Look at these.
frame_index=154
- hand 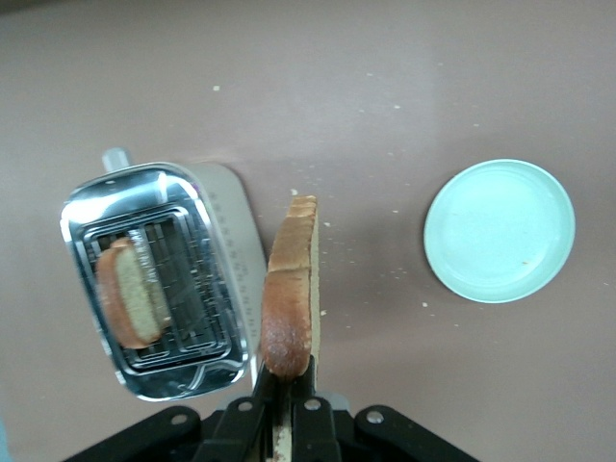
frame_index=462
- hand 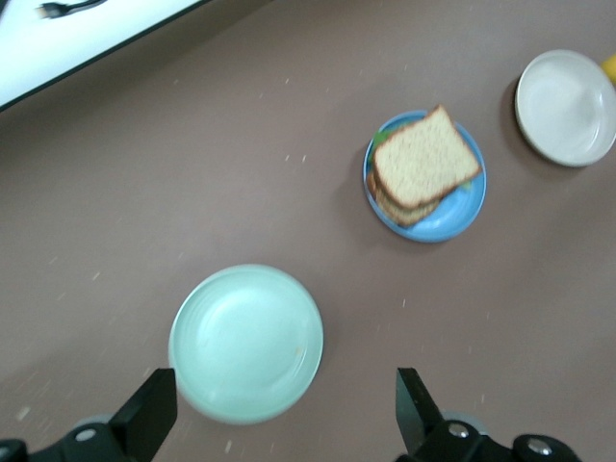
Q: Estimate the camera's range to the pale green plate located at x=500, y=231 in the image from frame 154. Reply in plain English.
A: In camera coordinates, the pale green plate located at x=500, y=231 in the image from frame 154 has a depth of 51.9 cm.
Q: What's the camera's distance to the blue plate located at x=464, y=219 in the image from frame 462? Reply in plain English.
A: The distance from the camera to the blue plate located at x=464, y=219 in the image from frame 462 is 57.7 cm.
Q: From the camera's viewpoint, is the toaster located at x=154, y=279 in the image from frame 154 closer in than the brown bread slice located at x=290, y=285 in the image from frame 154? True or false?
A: False
